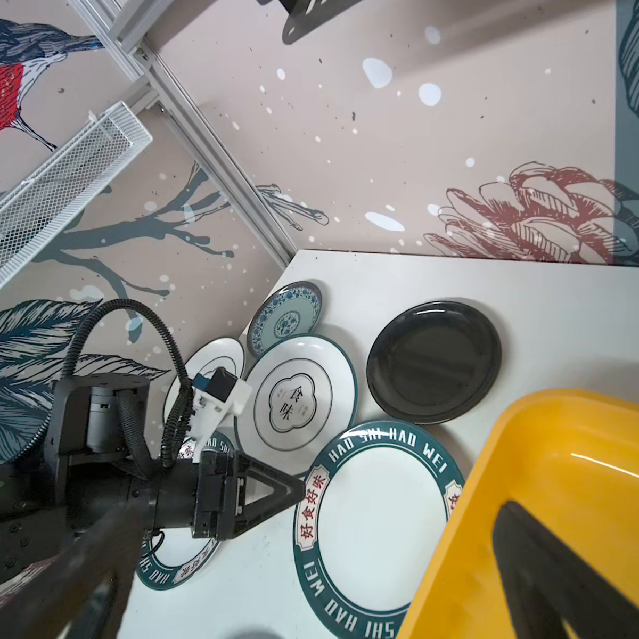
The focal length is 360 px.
Q: What distance lies between the matching plate at (385, 482) and the tips of the gripper?
Options: 305 millimeters | 1443 millimeters | 3140 millimeters | 663 millimeters
A: 305 millimeters
Q: Teleop check: in the wrist view, should I jog up or down to line up with the lettered-rim plate at (349, 620), and how far?
Options: up by 277 millimeters | down by 277 millimeters
A: down by 277 millimeters
Q: How far forward until the jaws are level with the lettered-rim plate at (349, 620)?
Options: 50 millimeters | 108 millimeters
A: 108 millimeters
Q: My fingers vs the lettered-rim plate at (349, 620): how far apart, left to right?
Options: left by 27 millimeters | right by 27 millimeters
A: right by 27 millimeters
Q: Robot, how far forward along the gripper's pointing direction is the black plate at (434, 353) from your fingertips?
Options: 74 millimeters | 598 millimeters | 298 millimeters | 149 millimeters
A: 298 millimeters
Q: Based on this wrist cam shot, is the black plate at (434, 353) left of where the TCP is now?
Options: No | Yes
A: No
